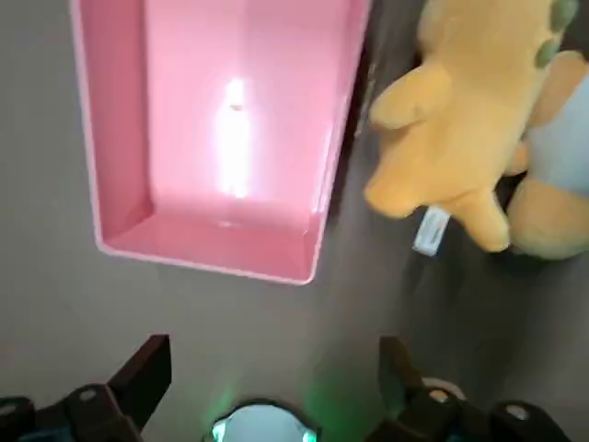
Q1. To line the hand up with the tag, how far left or right, and how far up or down (inches)? No need to be exact. Positive means left and down.
A1. (-5, -1)

Q2. To line the hand up with the bright yellow plush seen at x=451, y=120, how far left or right, and how far up or down (inches)? No need to be exact. Use signs: + is left and down.
A2. (-5, -5)

Q3. How far does the hand need to go straight ahead to be even with the bright yellow plush seen at x=451, y=120 (inches)? No need to be exact.
A3. 7

Q4. The tag — how far ahead of the fingertips along the approach axis (inches)? No need to be exact.
A4. 8

